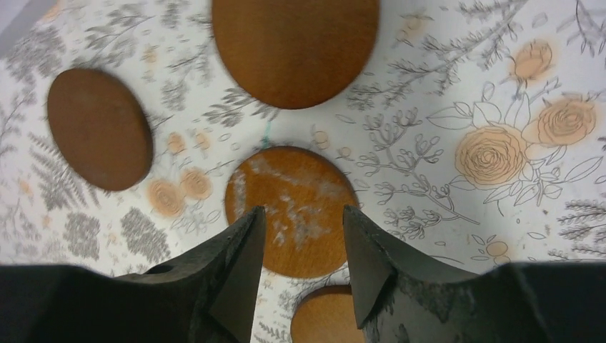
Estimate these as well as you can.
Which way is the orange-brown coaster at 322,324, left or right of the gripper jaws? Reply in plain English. Relative to the end effector, the orange-brown coaster at 322,324 falls on the right.
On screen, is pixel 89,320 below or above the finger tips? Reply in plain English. In the picture, pixel 89,320 is below the finger tips.
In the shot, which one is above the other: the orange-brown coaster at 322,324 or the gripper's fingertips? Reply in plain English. The gripper's fingertips appear above the orange-brown coaster at 322,324 in the shot.
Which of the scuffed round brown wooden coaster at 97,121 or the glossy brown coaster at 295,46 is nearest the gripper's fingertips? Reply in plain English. For the scuffed round brown wooden coaster at 97,121 versus the glossy brown coaster at 295,46, the item nearer the tool tip is the glossy brown coaster.
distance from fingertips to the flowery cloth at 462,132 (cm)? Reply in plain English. The distance from the fingertips to the flowery cloth is 11.4 cm.
